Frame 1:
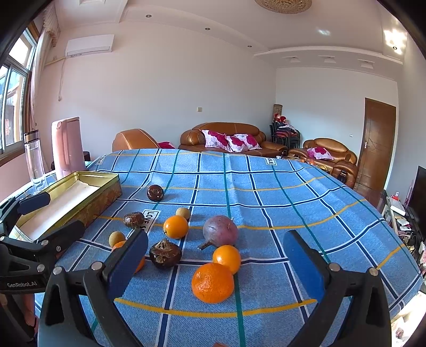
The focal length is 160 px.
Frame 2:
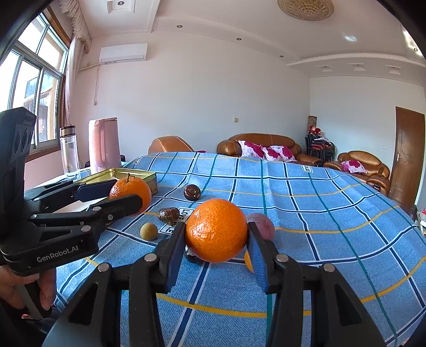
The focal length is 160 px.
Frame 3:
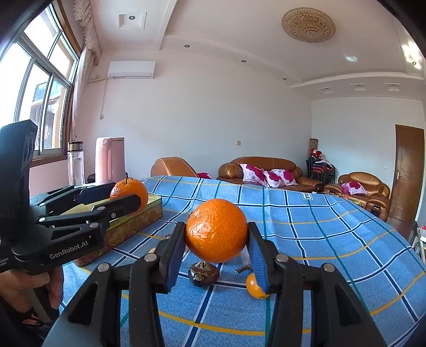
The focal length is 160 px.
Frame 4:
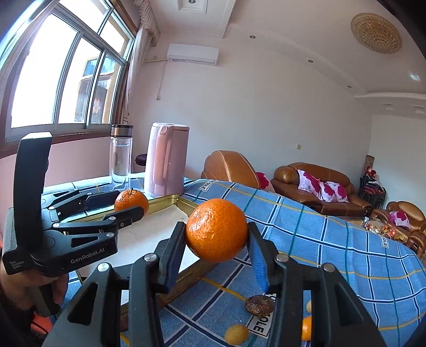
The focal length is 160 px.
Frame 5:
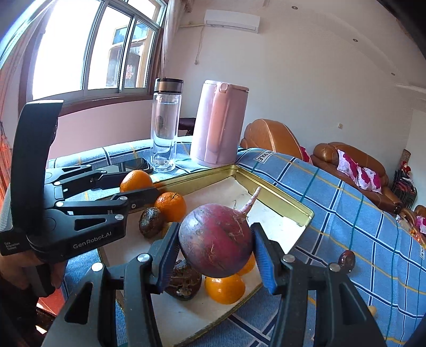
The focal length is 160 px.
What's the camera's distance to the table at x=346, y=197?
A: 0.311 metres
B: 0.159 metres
A
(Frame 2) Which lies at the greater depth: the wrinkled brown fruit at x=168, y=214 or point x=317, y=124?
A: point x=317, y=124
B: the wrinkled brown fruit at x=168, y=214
A
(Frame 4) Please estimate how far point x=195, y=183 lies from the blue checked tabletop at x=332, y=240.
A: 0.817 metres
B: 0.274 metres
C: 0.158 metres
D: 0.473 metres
D
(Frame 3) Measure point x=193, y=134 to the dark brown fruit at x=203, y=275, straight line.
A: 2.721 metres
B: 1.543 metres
A
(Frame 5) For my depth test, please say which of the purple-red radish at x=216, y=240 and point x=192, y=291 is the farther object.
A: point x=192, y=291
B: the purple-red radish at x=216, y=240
A
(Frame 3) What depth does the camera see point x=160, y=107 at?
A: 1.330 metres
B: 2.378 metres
B
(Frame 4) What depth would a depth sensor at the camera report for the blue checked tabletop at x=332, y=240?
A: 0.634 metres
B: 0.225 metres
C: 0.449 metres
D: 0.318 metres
D
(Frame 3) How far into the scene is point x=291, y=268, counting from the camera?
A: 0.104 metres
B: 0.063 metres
B
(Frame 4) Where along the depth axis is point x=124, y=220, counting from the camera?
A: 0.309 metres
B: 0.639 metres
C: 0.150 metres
C
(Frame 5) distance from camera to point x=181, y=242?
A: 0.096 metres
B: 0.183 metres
A
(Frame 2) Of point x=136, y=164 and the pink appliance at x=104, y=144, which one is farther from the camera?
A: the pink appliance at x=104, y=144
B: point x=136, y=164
B
